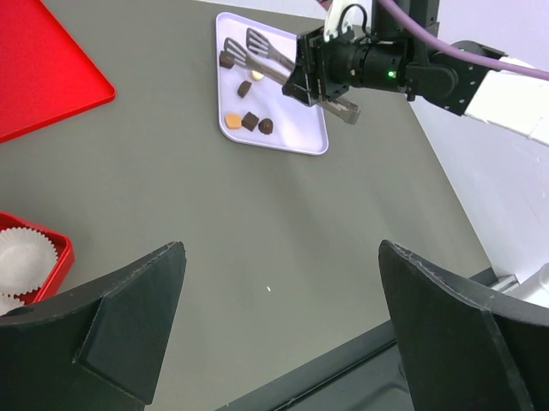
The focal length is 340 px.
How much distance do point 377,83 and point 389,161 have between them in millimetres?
347

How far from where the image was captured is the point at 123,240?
441 millimetres

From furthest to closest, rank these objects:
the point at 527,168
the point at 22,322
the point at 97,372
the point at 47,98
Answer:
the point at 527,168
the point at 47,98
the point at 97,372
the point at 22,322

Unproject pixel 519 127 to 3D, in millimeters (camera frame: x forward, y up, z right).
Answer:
(341, 82, 248)

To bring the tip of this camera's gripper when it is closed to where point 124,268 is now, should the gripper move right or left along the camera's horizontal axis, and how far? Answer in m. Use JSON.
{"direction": "left", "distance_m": 0.052}

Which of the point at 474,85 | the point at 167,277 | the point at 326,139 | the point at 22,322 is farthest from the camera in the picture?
the point at 326,139

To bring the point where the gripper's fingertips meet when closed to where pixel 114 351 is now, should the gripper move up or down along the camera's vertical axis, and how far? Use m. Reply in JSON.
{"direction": "down", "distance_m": 0.019}

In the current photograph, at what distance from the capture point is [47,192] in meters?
0.422

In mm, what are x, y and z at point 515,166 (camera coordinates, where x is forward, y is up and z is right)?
(735, 88, 524)

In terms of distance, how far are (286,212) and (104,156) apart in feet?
0.951

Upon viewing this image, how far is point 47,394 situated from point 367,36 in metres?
0.454

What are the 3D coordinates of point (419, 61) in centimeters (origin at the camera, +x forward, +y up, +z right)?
(36.6, 16.0, 15.5)

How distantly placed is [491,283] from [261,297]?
578 millimetres

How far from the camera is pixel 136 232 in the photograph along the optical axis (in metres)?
0.452

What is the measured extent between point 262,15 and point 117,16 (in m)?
0.314

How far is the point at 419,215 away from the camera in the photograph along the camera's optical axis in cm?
72.1

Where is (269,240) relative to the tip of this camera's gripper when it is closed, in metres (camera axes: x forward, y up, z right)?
(0.387, -0.035, -0.015)

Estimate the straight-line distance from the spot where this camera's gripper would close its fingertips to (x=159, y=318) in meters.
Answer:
0.057

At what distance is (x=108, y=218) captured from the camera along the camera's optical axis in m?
0.442

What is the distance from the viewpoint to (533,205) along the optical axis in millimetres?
719

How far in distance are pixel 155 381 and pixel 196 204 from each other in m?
0.401

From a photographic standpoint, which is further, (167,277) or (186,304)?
(186,304)

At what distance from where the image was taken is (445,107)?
368mm

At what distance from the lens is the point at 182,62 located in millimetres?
595

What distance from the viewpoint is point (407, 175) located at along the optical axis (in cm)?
75.3

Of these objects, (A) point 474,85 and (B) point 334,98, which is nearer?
(A) point 474,85

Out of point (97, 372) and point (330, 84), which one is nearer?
point (97, 372)
